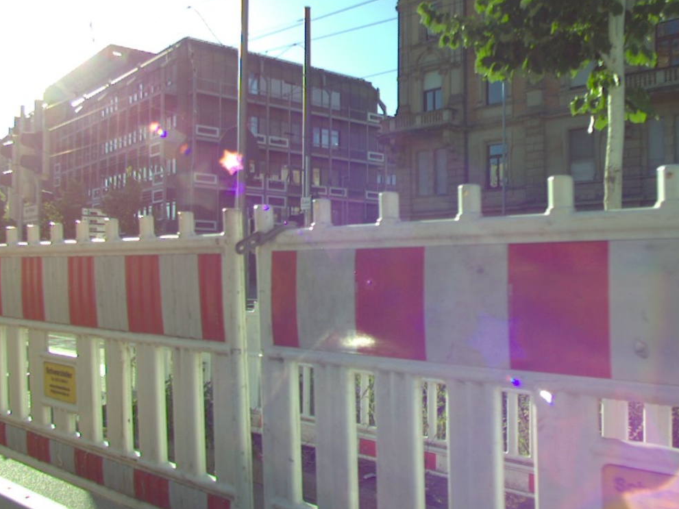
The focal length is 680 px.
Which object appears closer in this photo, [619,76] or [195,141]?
[619,76]

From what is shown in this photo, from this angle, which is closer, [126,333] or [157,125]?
[126,333]

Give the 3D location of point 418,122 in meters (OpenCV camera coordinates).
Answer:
(3.95, -6.39, 34.19)

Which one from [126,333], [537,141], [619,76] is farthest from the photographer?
[537,141]

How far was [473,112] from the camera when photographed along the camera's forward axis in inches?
1315

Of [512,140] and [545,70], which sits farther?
[512,140]

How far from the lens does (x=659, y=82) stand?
4.18m

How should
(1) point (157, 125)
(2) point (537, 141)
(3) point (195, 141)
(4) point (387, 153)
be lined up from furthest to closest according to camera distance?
(1) point (157, 125) > (3) point (195, 141) > (4) point (387, 153) > (2) point (537, 141)

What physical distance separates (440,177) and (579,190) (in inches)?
288

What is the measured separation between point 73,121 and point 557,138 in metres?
61.1

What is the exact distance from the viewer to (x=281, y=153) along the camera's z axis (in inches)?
2534

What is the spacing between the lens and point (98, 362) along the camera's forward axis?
10120mm

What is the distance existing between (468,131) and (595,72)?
29825 millimetres

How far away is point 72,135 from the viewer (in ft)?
250

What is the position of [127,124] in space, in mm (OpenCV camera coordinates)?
(-20146, -11995, 64575)

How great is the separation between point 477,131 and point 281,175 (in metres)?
35.4

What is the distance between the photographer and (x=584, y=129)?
1182 inches

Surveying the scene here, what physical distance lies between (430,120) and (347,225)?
33063mm

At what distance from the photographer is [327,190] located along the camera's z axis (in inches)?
2689

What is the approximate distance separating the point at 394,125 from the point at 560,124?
8.52 metres

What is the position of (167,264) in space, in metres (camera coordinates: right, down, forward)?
(-16.86, 1.00, 66.90)

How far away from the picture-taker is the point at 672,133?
1081 inches

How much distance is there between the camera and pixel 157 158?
5936 cm
